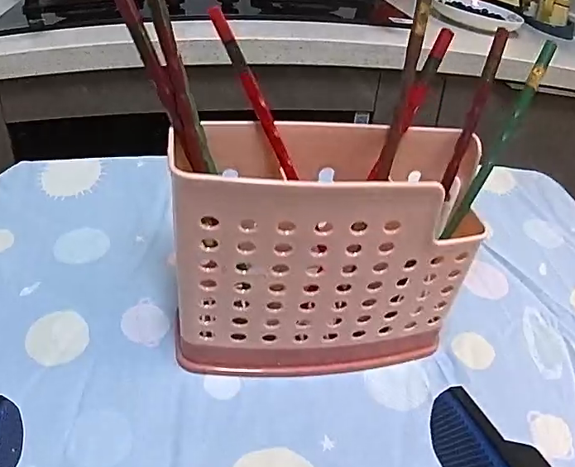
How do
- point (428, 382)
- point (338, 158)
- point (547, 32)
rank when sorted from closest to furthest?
point (338, 158) → point (428, 382) → point (547, 32)

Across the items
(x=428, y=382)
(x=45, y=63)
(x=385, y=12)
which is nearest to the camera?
(x=428, y=382)

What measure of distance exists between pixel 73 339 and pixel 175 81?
18.9 centimetres

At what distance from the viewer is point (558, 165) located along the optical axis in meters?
0.950

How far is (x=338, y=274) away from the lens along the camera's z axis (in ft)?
0.909

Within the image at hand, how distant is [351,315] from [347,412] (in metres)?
0.063

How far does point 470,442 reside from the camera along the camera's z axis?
3.78 inches

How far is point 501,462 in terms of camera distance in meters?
0.085

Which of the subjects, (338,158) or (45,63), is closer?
(338,158)

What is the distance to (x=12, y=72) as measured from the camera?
2.097 ft

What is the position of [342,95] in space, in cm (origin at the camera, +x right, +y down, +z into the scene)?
(8.9, -21.7, 78.4)

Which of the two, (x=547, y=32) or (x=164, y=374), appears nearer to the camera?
(x=164, y=374)

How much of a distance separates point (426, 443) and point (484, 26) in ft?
2.703

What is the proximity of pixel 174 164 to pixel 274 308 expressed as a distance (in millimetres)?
102

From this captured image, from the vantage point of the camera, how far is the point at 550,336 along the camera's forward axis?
0.372m

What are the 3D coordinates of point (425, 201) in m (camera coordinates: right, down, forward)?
(0.071, -0.017, 0.255)

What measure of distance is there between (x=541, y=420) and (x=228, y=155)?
0.276 meters

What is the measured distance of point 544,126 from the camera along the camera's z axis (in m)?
0.880

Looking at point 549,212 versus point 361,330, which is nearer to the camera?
point 361,330

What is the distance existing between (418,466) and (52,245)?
0.328m

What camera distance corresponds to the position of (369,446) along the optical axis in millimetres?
287

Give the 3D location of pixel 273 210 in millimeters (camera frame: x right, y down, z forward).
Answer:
(-7, -11, 245)

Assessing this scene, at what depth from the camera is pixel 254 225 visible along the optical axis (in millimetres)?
253
